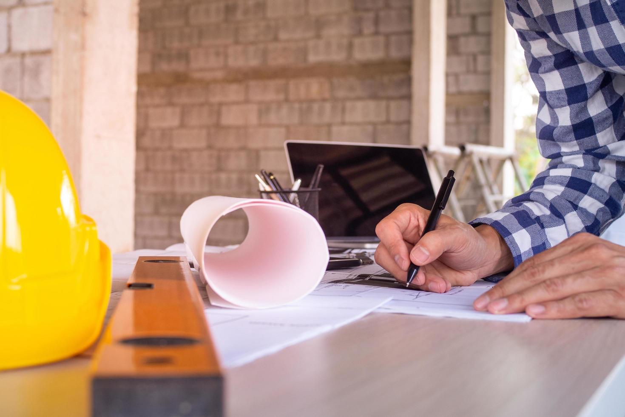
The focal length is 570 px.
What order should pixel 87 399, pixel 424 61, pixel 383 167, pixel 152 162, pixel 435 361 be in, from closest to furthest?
pixel 87 399
pixel 435 361
pixel 383 167
pixel 424 61
pixel 152 162

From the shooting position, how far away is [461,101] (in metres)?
5.88

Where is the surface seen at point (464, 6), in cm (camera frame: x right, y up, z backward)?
(154, 205, -578)

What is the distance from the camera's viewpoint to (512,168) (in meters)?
5.84

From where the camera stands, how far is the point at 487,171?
15.4ft

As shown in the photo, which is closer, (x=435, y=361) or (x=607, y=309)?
(x=435, y=361)

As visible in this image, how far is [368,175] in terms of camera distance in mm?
1584

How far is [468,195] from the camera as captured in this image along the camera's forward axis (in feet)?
18.1

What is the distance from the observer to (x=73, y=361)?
0.36 meters

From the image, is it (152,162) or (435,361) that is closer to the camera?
(435,361)

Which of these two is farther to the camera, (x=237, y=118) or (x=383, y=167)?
(x=237, y=118)

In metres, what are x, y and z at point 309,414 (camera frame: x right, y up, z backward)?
(0.00, -0.10, -0.28)

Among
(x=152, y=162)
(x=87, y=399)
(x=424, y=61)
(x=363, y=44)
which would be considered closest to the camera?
(x=87, y=399)

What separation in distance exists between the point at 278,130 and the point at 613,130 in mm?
5482

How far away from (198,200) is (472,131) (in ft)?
18.0

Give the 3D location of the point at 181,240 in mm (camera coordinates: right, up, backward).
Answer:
(-1584, -388, -6887)

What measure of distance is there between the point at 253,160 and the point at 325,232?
5082 mm

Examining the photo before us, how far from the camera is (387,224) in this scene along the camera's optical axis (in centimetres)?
78

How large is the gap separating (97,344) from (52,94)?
2.21 m

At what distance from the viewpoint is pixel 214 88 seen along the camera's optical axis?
6664 millimetres

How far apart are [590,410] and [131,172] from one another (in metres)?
2.47

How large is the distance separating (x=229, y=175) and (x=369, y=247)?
528 cm

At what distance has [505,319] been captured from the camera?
0.55m
